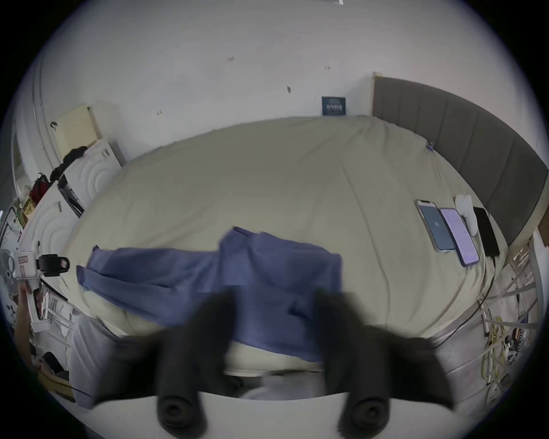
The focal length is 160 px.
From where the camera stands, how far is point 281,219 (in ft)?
1.073

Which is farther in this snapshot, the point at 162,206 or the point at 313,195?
the point at 162,206

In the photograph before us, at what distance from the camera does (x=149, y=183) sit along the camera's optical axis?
0.549 metres

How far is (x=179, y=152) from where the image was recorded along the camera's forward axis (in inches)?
29.67

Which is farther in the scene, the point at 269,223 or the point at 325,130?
the point at 325,130

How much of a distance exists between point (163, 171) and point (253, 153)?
42.9 centimetres

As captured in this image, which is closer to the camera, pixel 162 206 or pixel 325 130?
pixel 162 206

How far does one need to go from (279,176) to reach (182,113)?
110.6 centimetres

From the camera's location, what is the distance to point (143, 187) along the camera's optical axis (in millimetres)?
546

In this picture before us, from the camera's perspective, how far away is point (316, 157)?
48.0 cm

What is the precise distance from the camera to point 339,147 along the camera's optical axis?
513mm

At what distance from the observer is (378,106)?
822mm

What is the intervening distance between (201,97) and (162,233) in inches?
41.58

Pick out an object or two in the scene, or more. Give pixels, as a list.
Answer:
- grey headboard [463,142]

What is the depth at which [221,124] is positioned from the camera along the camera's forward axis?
1003 millimetres

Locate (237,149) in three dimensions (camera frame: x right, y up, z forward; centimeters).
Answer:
(-15.0, 28.2, 60.5)

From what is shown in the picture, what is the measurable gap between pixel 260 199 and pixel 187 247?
197mm

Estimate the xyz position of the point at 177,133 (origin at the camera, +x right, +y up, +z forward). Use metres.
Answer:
(-0.780, 0.695, 1.045)
